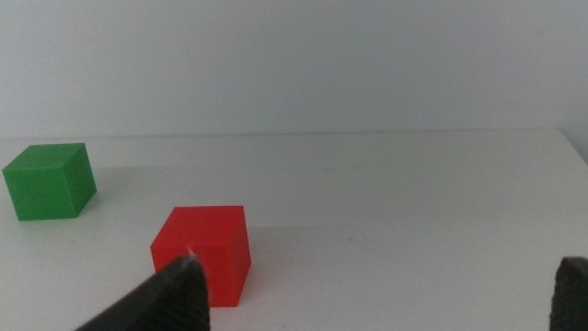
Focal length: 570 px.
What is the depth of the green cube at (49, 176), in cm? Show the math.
Actual size ≈ 7.0 cm
Opposite edges: (48, 144), (51, 218)
Apparent size = sqrt((51 - 48)^2 + (218 - 144)^2) = 74 px
Distance = focal length * actual size / apparent size = 570 * 7.0 / 74 = 53.9 cm
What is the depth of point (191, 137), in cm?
65.3
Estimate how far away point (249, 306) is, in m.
0.389
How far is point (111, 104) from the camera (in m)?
0.677
